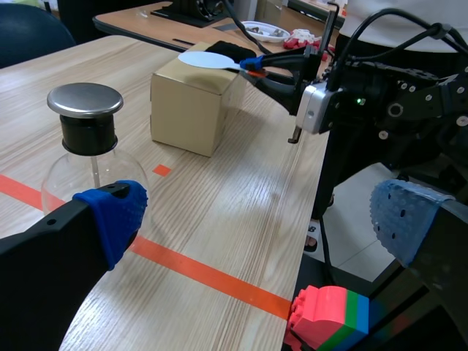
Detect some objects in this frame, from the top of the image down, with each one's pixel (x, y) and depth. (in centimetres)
- white bowl: [265, 27], 96.1 cm
- dark blue chair: [27, 32], 58.2 cm
- black cloth: [237, 53], 43.3 cm
- cardboard box: [190, 106], 38.4 cm
- glass jar: [92, 159], 22.3 cm
- colorful toy block: [325, 318], 23.0 cm

